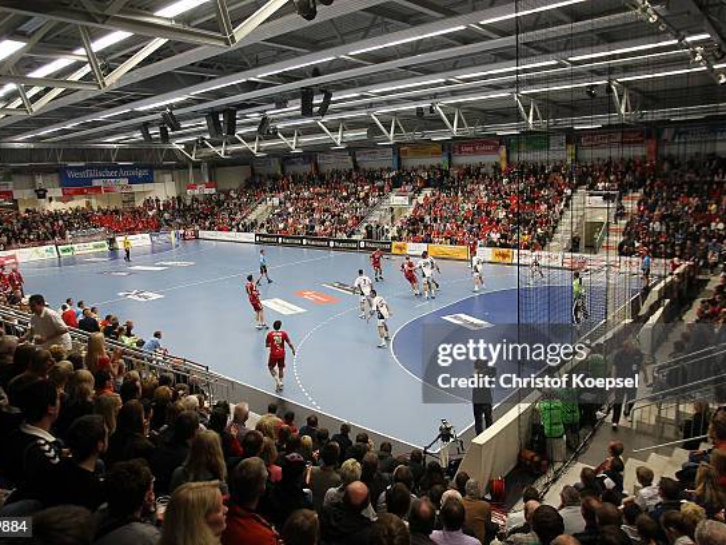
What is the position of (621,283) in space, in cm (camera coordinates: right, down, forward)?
(1030, 45, 2070)

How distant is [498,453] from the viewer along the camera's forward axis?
7.81 m

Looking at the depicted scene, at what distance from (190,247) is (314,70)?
26700 mm

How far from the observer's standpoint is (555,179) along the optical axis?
3114 centimetres

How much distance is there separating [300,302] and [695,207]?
18337 millimetres

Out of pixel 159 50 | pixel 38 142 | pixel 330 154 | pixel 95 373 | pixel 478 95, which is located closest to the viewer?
pixel 95 373

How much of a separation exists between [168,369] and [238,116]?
18468mm

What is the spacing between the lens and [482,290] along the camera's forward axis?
2087 centimetres

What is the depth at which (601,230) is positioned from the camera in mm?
26779

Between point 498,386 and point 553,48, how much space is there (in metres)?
10.5

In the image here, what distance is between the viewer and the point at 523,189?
103 feet

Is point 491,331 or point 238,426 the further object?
point 491,331

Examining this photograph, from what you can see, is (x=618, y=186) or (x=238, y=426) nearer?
(x=238, y=426)

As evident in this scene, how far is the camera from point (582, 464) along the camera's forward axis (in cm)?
818

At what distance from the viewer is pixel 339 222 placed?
37.6 meters

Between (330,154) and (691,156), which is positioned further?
(330,154)

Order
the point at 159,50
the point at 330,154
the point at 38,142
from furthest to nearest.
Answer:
the point at 330,154 → the point at 38,142 → the point at 159,50

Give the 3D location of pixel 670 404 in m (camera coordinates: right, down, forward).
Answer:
(5.35, 2.29, 9.04)

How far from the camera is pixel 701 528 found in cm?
334

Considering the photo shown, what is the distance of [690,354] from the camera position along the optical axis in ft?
30.8

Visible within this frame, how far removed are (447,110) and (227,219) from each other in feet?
82.0

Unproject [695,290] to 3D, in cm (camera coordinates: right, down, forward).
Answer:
(1069, 58, 1673)

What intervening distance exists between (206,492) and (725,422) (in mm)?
5787
